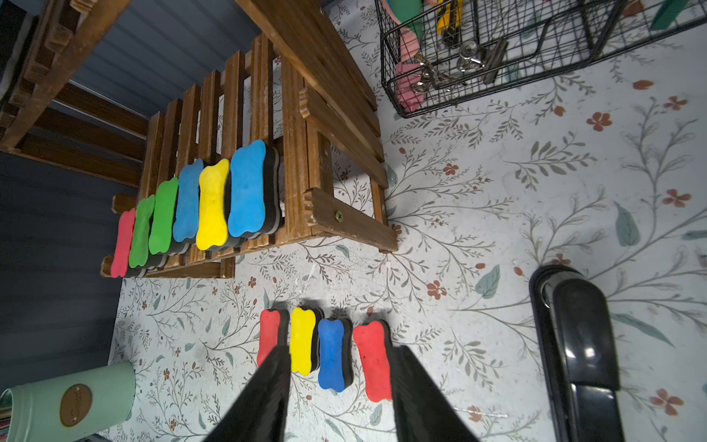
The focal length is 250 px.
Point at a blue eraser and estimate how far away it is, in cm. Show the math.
Location: (335, 329)
Endpoints: (319, 355), (350, 355)
Apparent span = 350 - 319 = 31 px
True span ≈ 3.6 cm
Depth = focal length · true span / apparent span = 250 · 3.6 / 31 = 29.0 cm
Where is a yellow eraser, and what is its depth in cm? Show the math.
Location: (212, 234)
Endpoints: (211, 246), (213, 166)
Apparent span = √((213 - 211)² + (246 - 166)²) = 80 px
True span ≈ 6.7 cm
Depth = focal length · true span / apparent span = 250 · 6.7 / 80 = 20.9 cm
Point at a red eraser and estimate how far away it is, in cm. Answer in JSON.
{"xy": [371, 336], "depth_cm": 27.2}
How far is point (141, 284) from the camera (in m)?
0.582
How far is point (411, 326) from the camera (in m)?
0.275
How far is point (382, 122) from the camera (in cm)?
35.0
